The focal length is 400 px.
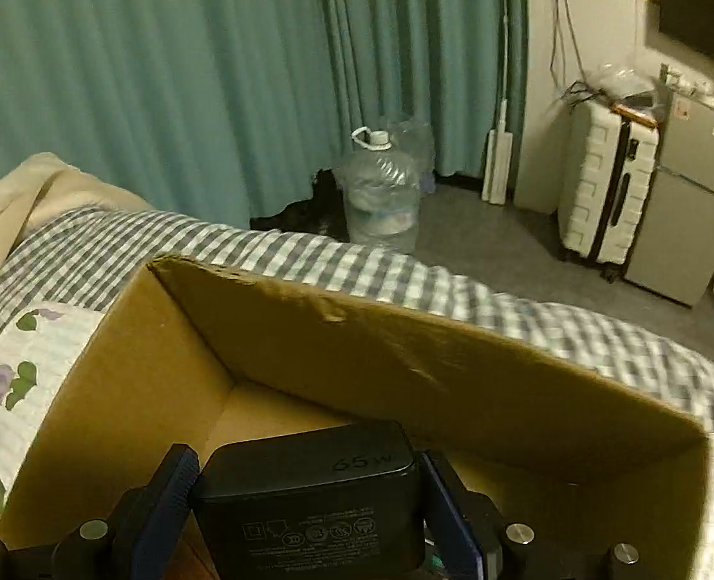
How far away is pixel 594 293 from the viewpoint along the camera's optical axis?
1327mm

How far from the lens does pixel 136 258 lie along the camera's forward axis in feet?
1.090

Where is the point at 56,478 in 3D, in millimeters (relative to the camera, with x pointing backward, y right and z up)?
(-98, -104, -63)

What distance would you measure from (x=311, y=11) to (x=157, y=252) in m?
1.706

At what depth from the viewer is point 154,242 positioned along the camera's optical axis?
0.351 m

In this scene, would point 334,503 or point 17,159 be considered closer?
point 334,503

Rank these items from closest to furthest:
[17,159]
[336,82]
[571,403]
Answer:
[571,403], [17,159], [336,82]

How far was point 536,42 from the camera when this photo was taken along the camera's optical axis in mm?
1311

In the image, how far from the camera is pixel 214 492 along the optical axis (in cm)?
9.1

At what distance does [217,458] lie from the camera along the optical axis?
0.107 metres

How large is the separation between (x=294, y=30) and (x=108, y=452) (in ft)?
5.824

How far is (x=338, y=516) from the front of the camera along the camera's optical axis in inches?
3.64

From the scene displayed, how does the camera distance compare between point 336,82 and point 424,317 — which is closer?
point 424,317

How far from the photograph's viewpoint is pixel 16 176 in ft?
1.644

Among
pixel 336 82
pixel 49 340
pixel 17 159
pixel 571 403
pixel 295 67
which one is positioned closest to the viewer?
pixel 571 403

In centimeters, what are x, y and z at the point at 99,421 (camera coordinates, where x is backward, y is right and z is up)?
(-11.8, -9.5, -4.6)

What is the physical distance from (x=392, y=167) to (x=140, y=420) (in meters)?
1.277

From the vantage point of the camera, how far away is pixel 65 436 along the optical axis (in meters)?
0.102

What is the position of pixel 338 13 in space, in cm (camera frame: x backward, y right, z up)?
(-155.2, -3.6, 132.0)

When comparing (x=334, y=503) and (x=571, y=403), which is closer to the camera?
(x=334, y=503)

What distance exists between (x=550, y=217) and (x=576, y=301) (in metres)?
0.582

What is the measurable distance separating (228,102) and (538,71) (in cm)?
125.8

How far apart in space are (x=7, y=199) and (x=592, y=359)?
2.443 ft
